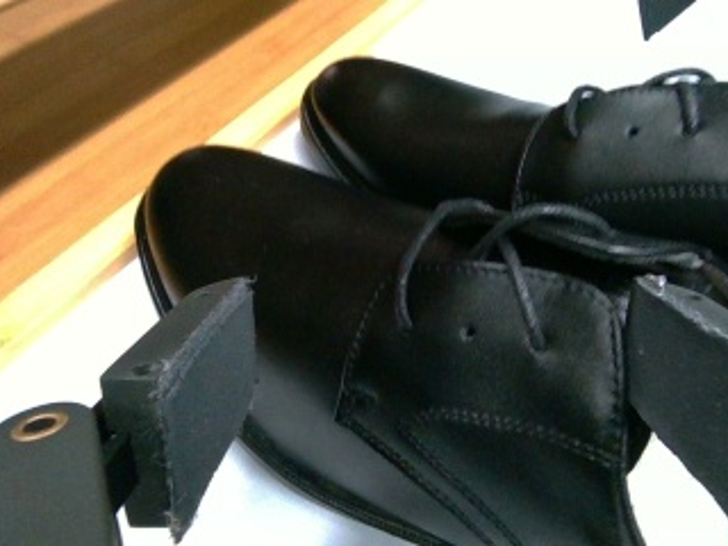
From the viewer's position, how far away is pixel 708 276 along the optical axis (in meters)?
0.122

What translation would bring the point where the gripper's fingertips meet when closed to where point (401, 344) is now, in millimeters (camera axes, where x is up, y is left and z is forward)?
(-11, 7, 17)

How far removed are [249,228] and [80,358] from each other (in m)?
0.097

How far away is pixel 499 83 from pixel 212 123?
0.178 metres

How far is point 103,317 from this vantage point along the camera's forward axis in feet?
0.709

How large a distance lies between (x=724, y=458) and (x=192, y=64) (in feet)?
1.064

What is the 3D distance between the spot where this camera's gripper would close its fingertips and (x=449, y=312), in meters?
0.012

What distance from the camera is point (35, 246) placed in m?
0.231

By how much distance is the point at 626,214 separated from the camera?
0.146 metres

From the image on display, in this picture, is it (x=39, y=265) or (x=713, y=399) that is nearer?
(x=713, y=399)

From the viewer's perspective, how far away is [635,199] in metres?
0.144

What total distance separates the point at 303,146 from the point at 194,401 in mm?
217

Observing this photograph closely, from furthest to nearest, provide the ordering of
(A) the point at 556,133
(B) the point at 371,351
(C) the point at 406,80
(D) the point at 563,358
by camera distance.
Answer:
(C) the point at 406,80 → (A) the point at 556,133 → (B) the point at 371,351 → (D) the point at 563,358

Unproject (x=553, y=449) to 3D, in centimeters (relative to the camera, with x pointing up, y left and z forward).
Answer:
(-3.9, -4.2, 10.6)

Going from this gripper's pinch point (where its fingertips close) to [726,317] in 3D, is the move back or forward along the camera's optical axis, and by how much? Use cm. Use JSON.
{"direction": "back", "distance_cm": 4.0}

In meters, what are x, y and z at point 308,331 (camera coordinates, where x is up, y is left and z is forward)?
(-0.017, 0.016, 0.147)

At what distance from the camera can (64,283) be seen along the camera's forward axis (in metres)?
0.218

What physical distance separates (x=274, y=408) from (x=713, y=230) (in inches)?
5.55

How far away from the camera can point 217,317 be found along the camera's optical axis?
84 mm

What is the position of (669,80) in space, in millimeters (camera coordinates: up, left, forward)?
(60, -95, 146)

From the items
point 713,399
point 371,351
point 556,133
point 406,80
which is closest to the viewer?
point 713,399

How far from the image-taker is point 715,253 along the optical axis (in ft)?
0.434

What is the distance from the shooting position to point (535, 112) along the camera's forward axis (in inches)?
7.25

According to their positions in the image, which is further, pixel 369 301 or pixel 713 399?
pixel 369 301

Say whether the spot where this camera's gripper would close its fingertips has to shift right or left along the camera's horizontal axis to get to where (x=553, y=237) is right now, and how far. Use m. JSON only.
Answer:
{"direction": "right", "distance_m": 0.034}

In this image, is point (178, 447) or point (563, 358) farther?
point (563, 358)

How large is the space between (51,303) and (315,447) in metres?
0.135
